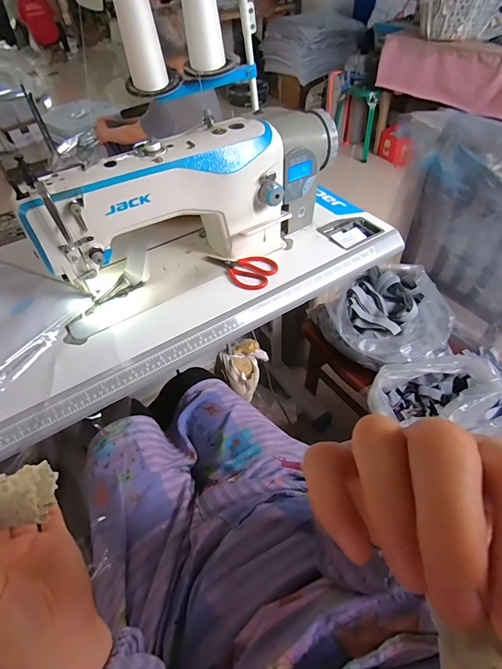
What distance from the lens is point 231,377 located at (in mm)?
785

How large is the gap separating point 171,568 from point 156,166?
1.881ft

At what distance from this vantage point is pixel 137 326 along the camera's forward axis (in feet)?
2.055

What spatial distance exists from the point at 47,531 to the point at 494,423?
844 millimetres

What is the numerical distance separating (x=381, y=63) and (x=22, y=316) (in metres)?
2.666

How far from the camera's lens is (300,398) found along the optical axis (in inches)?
51.31

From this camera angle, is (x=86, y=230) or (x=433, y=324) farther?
(x=433, y=324)

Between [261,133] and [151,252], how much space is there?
331 millimetres

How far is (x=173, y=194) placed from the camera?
1.884ft

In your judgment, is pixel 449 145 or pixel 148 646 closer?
pixel 148 646

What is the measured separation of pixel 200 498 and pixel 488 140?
94.1cm

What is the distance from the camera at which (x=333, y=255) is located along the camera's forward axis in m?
0.723

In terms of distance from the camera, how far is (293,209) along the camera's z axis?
72.2 cm

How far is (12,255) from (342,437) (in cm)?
106.0

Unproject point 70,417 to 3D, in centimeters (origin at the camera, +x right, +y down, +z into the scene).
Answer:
(-28.0, 12.9, 53.4)

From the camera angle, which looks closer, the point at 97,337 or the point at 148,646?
the point at 148,646

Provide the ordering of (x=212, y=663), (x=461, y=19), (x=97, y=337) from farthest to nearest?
(x=461, y=19) → (x=97, y=337) → (x=212, y=663)

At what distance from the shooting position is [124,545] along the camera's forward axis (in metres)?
0.484

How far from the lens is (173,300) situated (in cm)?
66.9

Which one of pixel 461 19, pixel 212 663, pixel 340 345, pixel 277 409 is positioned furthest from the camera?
pixel 461 19

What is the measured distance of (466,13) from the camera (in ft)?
5.937

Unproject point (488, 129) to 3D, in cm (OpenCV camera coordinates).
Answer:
(52.6, -45.4, 76.3)

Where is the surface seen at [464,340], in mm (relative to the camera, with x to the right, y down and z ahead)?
(599, 18, 967)
